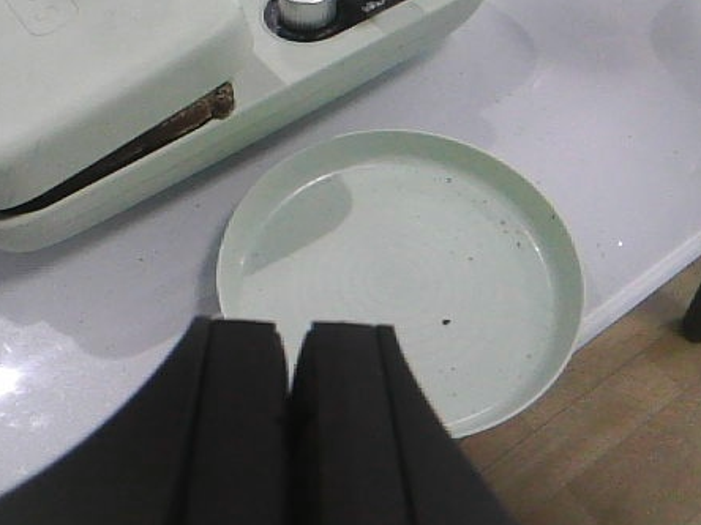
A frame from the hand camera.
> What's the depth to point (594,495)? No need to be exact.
Close to 46 inches.
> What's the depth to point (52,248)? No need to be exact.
Close to 17 inches.
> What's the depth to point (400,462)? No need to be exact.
Close to 3 inches.
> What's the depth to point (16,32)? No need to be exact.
Close to 14 inches.
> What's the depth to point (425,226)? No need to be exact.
Close to 17 inches.
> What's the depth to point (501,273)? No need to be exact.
Close to 16 inches.
